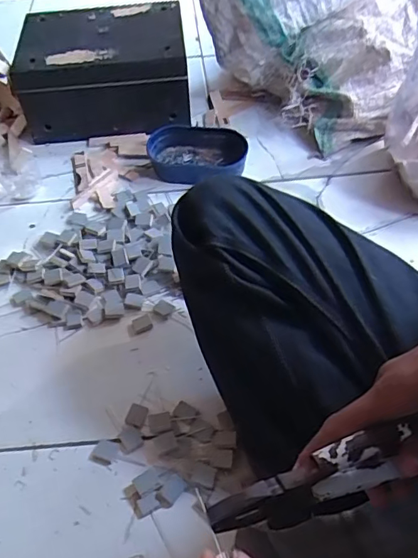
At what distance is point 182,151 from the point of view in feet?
2.698

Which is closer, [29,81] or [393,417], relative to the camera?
[393,417]

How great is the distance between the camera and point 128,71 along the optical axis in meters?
0.791

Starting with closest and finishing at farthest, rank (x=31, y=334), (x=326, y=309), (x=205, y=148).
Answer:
(x=326, y=309) → (x=31, y=334) → (x=205, y=148)

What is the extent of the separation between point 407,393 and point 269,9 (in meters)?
0.651

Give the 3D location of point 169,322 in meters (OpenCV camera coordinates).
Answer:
(-0.050, 0.057, 0.640)

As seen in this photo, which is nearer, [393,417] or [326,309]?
[393,417]

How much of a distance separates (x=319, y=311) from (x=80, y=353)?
317mm

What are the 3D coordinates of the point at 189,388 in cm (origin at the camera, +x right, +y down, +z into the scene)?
(-2.3, 12.8, 57.9)

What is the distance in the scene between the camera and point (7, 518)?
49.7 cm

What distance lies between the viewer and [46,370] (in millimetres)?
601

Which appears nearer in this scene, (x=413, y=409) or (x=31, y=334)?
(x=413, y=409)

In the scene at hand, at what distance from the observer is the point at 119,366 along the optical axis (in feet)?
1.977

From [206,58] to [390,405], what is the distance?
895 mm

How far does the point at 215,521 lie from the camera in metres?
0.285

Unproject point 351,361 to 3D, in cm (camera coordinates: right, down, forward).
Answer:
(12.4, 7.1, 43.5)

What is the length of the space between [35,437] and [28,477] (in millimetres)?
43

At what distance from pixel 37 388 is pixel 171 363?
0.162m

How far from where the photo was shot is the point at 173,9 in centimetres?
87.4

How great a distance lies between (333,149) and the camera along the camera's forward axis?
2.690 feet

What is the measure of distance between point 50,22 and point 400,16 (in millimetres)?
595

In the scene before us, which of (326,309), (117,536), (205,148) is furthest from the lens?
(205,148)

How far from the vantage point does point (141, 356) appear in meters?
0.611
